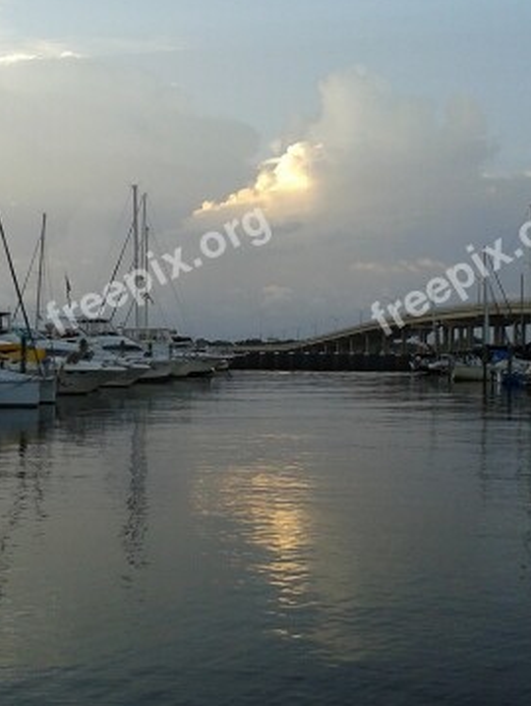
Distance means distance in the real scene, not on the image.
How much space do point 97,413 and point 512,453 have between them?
24.7 metres

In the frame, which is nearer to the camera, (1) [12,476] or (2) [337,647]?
(2) [337,647]

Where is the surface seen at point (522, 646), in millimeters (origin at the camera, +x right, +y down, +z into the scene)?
(3001, 3433, 15288)

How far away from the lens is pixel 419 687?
1343cm

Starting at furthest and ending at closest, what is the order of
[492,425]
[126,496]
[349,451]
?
[492,425] → [349,451] → [126,496]

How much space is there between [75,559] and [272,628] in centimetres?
552

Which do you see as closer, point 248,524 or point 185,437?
point 248,524

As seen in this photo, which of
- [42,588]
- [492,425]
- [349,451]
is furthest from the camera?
[492,425]

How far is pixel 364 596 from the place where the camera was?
17924mm

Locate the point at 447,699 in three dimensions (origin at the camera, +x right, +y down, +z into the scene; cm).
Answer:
(182, 347, 1305)

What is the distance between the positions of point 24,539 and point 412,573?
272 inches

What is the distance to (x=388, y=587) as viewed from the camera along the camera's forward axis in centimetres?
1863

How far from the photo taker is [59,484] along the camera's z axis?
1217 inches

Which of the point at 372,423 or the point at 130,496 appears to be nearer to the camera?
the point at 130,496

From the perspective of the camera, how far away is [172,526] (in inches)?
963

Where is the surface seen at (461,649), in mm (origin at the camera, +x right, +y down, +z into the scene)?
(2256, 3432, 15049)

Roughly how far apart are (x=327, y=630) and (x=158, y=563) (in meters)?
5.10

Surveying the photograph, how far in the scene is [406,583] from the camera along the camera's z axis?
18942 millimetres

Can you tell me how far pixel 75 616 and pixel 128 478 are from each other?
53.5ft

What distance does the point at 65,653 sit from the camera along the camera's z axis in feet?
47.5

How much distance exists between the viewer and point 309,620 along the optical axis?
53.8 feet

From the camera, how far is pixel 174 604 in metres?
17.2

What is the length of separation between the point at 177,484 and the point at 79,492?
2.90 m
